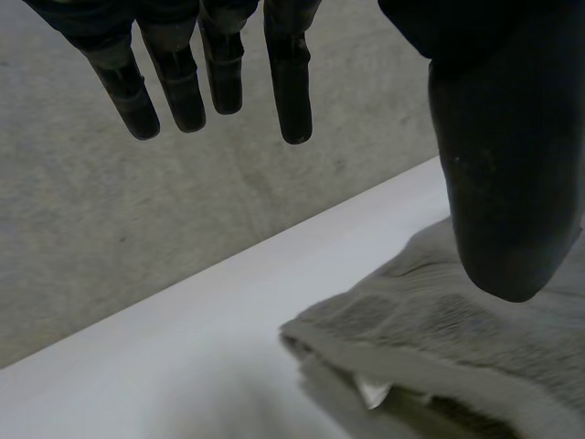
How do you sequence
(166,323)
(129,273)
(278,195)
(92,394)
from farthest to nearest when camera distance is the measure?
(278,195) > (129,273) > (166,323) > (92,394)

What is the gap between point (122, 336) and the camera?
46.7cm

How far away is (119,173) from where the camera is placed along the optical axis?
0.540 m

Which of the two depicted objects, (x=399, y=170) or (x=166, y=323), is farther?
(x=399, y=170)

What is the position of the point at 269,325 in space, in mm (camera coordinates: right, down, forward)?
(-25, 108, 378)

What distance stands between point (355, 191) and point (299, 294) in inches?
14.91

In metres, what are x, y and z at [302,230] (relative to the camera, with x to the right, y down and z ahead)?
(0.015, 0.015, 0.639)

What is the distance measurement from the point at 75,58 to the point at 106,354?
0.409 meters

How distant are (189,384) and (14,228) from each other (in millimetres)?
354

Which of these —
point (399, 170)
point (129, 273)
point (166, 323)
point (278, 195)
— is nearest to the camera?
point (166, 323)

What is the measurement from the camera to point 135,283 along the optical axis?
0.560 metres

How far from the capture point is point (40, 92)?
19.24 inches

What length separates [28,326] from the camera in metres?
0.497

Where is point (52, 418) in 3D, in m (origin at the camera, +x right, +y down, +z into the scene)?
(-0.237, 0.193, 0.350)

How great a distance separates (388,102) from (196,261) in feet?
1.702

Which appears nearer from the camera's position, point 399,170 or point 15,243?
point 15,243

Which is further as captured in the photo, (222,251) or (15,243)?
(222,251)

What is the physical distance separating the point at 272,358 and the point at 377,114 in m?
0.598

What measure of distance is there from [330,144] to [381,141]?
0.132m

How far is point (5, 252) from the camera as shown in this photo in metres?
0.481

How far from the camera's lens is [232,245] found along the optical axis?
0.630m

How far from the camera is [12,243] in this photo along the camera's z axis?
484 mm

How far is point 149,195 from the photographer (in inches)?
22.13
